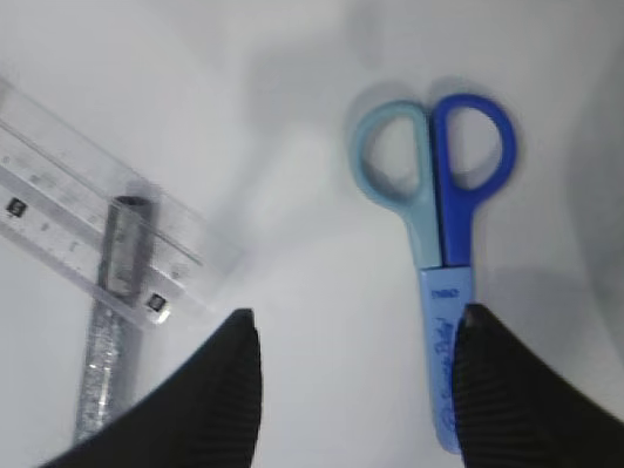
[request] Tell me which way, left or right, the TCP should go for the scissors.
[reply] Looks like right.
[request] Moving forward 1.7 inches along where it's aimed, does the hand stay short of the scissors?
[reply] yes
